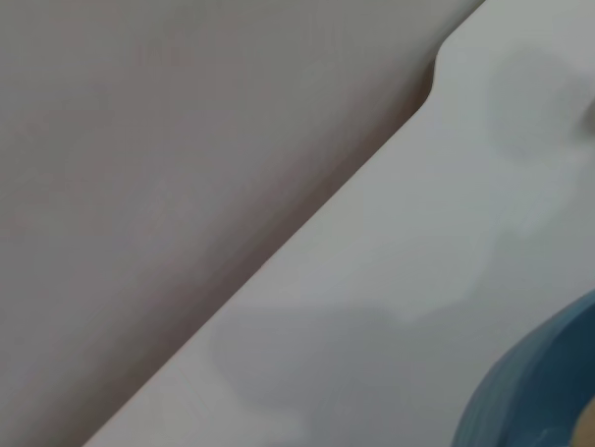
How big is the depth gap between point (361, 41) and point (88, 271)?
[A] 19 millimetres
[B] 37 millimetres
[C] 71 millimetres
C
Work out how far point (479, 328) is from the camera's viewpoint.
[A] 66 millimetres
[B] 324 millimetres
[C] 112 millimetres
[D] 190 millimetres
B
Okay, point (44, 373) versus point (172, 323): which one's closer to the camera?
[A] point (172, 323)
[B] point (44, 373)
B
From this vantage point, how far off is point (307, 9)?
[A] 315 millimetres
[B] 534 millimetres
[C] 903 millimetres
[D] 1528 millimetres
A
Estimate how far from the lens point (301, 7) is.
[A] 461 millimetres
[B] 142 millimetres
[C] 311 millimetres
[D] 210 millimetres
C
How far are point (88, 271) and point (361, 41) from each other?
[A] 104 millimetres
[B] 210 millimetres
B
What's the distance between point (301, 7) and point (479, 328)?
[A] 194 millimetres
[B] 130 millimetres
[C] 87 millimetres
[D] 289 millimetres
A
